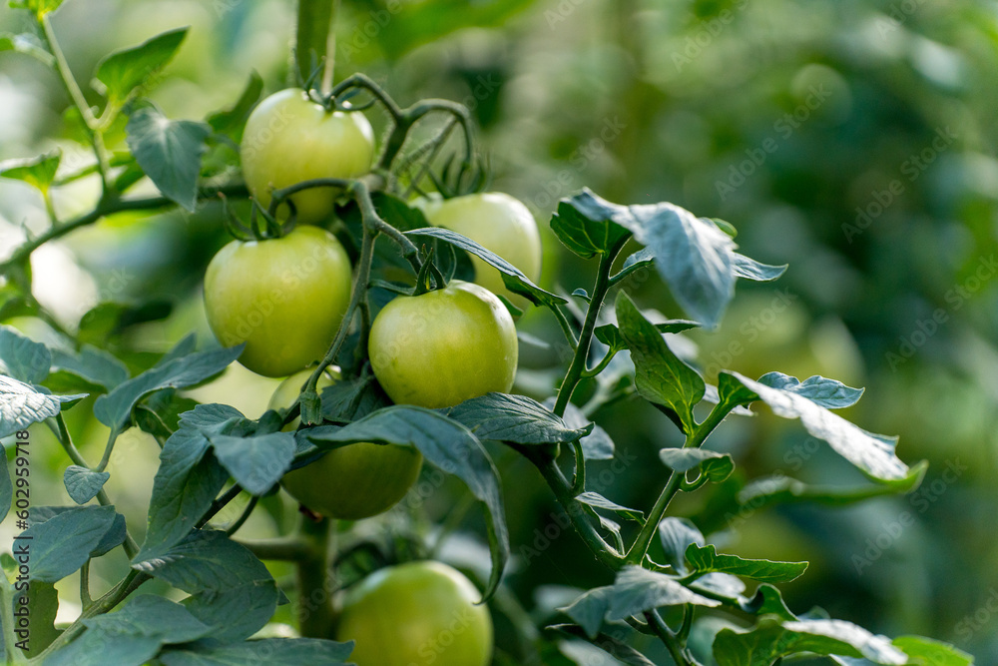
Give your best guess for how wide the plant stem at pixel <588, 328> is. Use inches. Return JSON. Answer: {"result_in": 0.2}
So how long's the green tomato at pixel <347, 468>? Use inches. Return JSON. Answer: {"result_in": 2.9}
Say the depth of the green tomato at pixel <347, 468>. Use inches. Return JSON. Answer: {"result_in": 21.4}
